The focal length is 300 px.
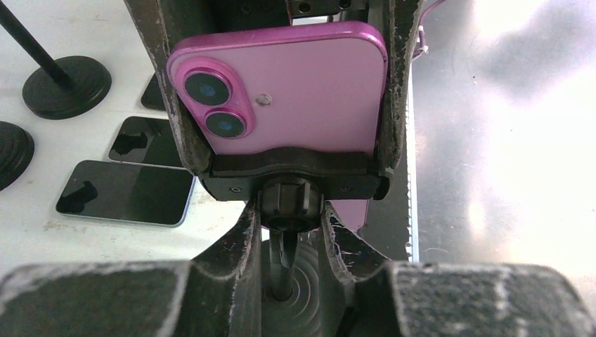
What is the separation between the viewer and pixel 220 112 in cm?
10.3

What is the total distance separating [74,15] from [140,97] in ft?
0.828

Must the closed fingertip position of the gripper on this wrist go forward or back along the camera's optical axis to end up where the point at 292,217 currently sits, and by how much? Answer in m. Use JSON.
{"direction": "back", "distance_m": 0.027}

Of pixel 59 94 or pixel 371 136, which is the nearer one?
pixel 371 136

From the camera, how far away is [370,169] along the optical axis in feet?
0.388

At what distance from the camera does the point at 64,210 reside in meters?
0.340

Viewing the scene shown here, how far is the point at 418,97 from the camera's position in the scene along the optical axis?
0.430m

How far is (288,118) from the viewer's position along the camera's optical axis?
0.108m

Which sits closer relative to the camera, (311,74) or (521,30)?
(311,74)

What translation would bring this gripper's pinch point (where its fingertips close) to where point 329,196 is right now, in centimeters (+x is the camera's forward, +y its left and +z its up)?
(-1.7, -1.6, 0.6)

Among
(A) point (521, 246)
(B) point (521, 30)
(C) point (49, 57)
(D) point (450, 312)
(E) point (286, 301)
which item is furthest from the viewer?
(B) point (521, 30)

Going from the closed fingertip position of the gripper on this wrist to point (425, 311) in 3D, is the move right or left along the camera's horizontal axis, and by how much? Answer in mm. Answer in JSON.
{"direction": "right", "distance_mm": 17}

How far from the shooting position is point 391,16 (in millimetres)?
96

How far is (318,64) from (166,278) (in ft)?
0.233

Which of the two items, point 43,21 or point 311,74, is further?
point 43,21

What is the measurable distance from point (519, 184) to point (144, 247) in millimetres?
441

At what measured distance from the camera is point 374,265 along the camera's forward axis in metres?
0.072

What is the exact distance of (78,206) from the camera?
343 mm

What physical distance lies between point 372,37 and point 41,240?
40.9cm

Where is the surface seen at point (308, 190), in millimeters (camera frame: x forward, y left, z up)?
(122, -4, -9)

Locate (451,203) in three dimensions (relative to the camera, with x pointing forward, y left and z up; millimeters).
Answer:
(349, -176, -40)

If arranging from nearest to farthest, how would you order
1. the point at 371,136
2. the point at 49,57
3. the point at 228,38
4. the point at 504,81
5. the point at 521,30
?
the point at 228,38
the point at 371,136
the point at 49,57
the point at 504,81
the point at 521,30

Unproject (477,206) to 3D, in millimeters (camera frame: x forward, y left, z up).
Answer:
(348, -206, -43)

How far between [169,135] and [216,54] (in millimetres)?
339

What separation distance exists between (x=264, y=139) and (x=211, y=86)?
3.0 cm

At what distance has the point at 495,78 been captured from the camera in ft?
1.475

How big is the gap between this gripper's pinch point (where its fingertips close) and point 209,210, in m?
0.225
